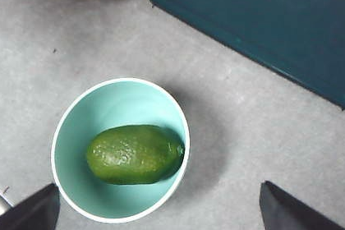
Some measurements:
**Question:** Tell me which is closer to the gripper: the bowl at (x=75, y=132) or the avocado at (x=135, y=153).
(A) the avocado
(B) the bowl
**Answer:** (A) the avocado

